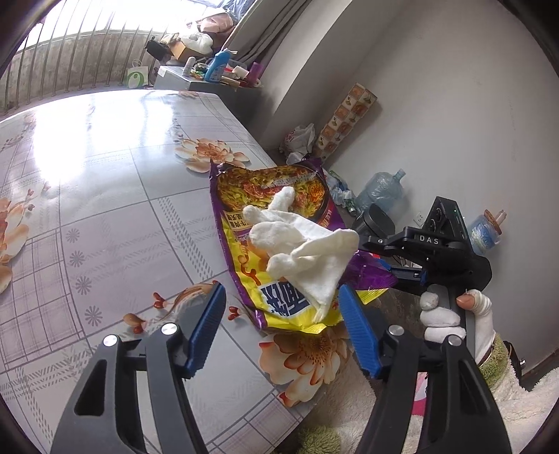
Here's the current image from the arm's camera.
<question>Is point (331,378) or point (124,165) the nearer one?</question>
<answer>point (331,378)</answer>
<question>Say the depth of point (184,141). Answer in mm.</question>
<answer>268</answer>
<question>Estimate how far from the lens point (194,81) is. Answer in mm.</question>
<answer>720</answer>
<question>What distance is the crumpled white cloth located at (304,244) from the camera at in mm?</question>
<answer>187</answer>
